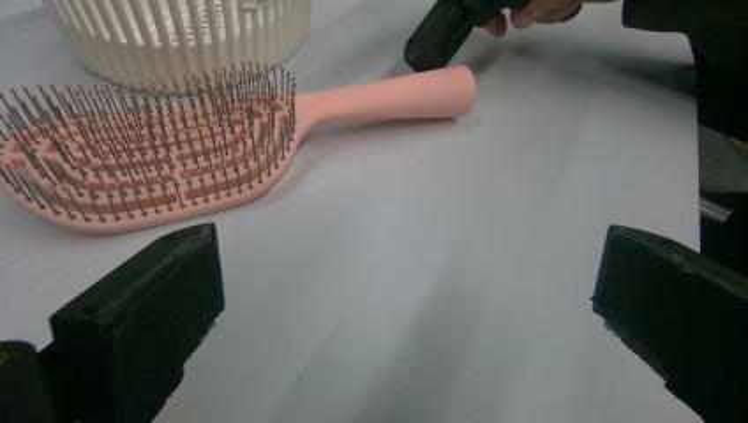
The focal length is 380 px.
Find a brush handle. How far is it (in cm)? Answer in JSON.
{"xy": [433, 94], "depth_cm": 21.5}
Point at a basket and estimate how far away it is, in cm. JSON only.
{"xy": [143, 41], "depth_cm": 18.5}
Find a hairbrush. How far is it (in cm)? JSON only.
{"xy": [127, 157], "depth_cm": 16.9}
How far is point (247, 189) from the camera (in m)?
0.175
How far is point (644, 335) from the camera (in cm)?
7.3
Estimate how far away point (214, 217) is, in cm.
17.2
